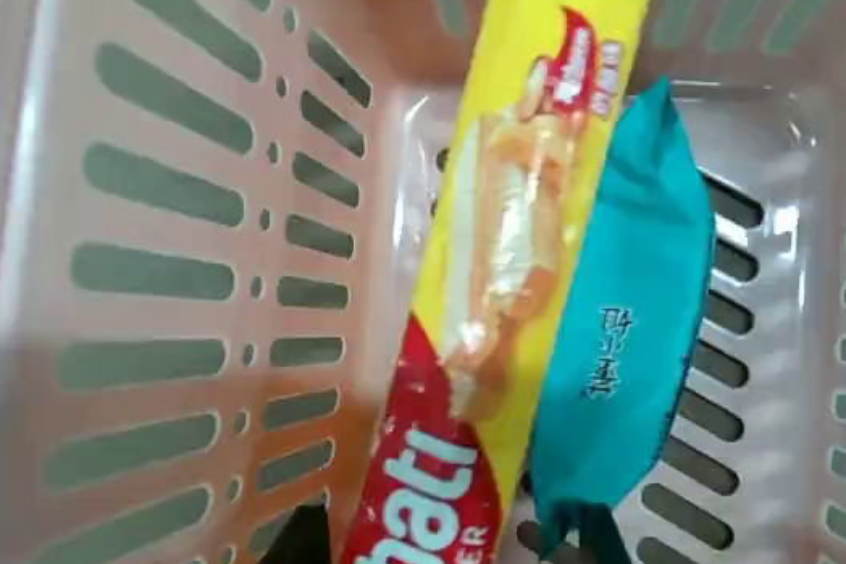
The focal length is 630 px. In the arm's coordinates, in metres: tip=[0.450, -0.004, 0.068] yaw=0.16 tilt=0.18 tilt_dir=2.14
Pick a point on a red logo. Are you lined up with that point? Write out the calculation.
Red logo: pixel (441, 480)
Going straight down, the gripper lands at: (457, 524)
Gap right in the picture ≈ 0.002 m
Gap up in the picture ≈ 0.020 m
Picture right, in the arm's axes = (cos(yaw), sin(yaw)) = (cos(0.16), sin(0.16)) = (0.987, 0.159)
Picture up, in the arm's axes = (-sin(yaw), cos(yaw)) = (-0.159, 0.987)
Move = gap right · picture right + gap up · picture up = 0.002 · (0.987, 0.159) + 0.020 · (-0.159, 0.987) = (-0.001, 0.020) m
Goal = tip + move = (0.450, -0.004) + (-0.001, 0.020) = (0.449, 0.016) m
Length of the move = √((-0.001)² + 0.020²) = 0.02002 m
Lined up (within 0.02 m)? 0.02002 ≥ 0.02, so no
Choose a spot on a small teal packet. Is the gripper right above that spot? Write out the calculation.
Small teal packet: pixel (627, 304)
Going straight down, the gripper lands at: (457, 524)
Gap right in the picture ≈ 0.044 m
Gap up in the picture ≈ 0.055 m
Picture right, in the arm's axes = (cos(yaw), sin(yaw)) = (cos(0.16), sin(0.16)) = (0.987, 0.159)
Picture up, in the arm's axes = (-sin(yaw), cos(yaw)) = (-0.159, 0.987)
Move = gap right · picture right + gap up · picture up = 0.044 · (0.987, 0.159) + 0.055 · (-0.159, 0.987) = (0.035, 0.061) m
Goal = tip + move = (0.450, -0.004) + (0.035, 0.061) = (0.485, 0.057) m
Length of the move = √(0.035² + 0.061²) = 0.070 m
Lined up (within 0.02 m)? 0.070 ≥ 0.02, so no
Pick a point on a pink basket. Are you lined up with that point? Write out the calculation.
Pink basket: pixel (184, 238)
Going straight down, the gripper lands at: (457, 524)
Gap right in the picture ≈ -0.048 m
Gap up in the picture ≈ 0.066 m
Picture right, in the arm's axes = (cos(yaw), sin(yaw)) = (cos(0.16), sin(0.16)) = (0.987, 0.159)
Picture up, in the arm's axes = (-sin(yaw), cos(yaw)) = (-0.159, 0.987)
Move = gap right · picture right + gap up · picture up = -0.048 · (0.987, 0.159) + 0.066 · (-0.159, 0.987) = (-0.058, 0.058) m
Goal = tip + move = (0.450, -0.004) + (-0.058, 0.058) = (0.392, 0.054) m
Length of the move = √((-0.058)² + 0.058²) = 0.082 m
Lined up (within 0.02 m)? 0.082 ≥ 0.02, so no
